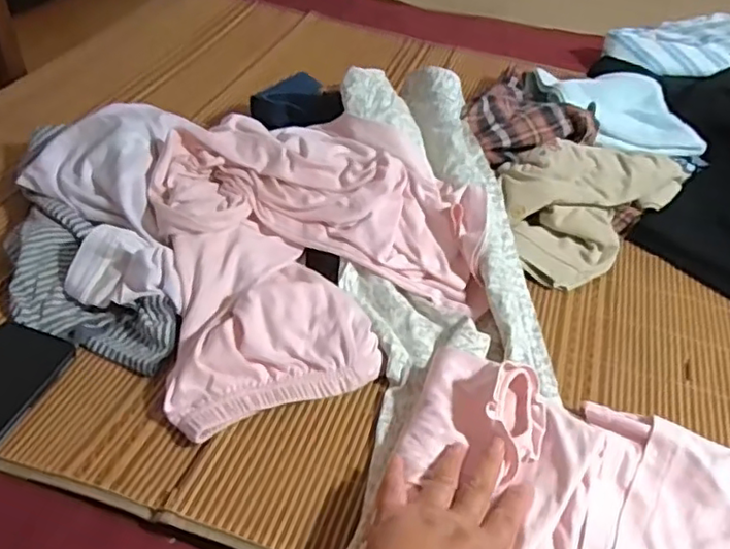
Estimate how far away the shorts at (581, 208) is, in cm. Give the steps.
Edges: (497, 173), (687, 173)
Real span ≈ 23.5 cm
Span in the image = 687 − 497 = 190 px
Focal length ≈ 640 px
Distance = focal length × real span / span in the image = 640 × 23.5 / 190 = 79.2 cm
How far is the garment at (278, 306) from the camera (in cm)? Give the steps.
Edges: (152, 217), (486, 217)
Real span ≈ 34.7 cm
Span in the image = 486 − 152 = 334 px
Distance = focal length × real span / span in the image = 640 × 34.7 / 334 = 66.5 cm
